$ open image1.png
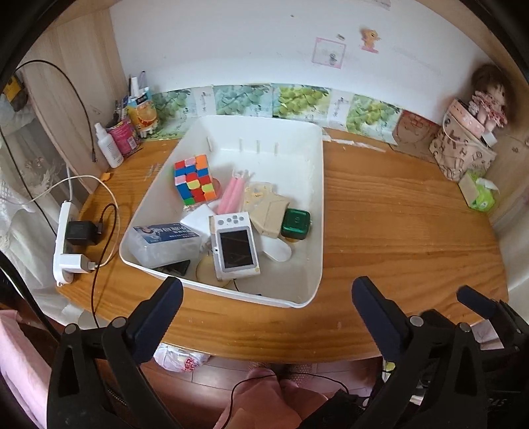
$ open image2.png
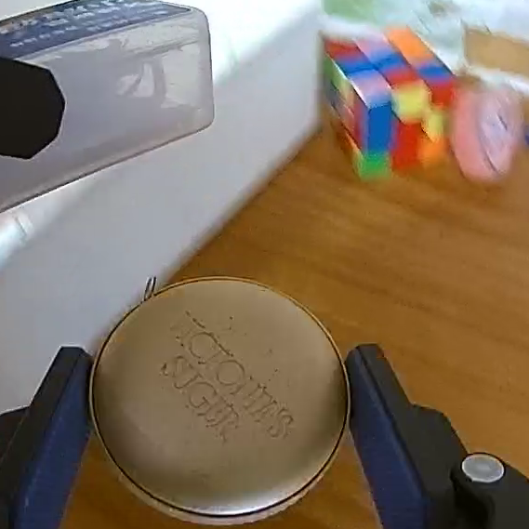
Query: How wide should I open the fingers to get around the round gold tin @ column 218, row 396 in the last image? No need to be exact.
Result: 2 inches
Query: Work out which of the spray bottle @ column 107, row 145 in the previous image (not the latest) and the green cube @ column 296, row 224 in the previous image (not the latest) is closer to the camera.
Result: the green cube
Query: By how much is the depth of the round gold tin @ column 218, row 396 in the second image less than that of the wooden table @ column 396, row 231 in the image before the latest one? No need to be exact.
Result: 9 inches
